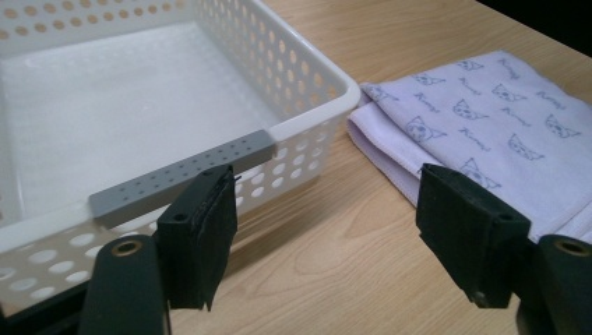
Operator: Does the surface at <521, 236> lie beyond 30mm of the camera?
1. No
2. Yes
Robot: 2. Yes
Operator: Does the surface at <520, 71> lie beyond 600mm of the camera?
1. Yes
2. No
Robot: 2. No
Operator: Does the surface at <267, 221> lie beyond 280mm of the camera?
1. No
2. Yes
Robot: 1. No
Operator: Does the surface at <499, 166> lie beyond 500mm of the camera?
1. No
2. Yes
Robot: 1. No
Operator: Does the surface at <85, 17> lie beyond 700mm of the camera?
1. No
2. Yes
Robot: 1. No
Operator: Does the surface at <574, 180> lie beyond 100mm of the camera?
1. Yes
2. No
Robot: 1. Yes
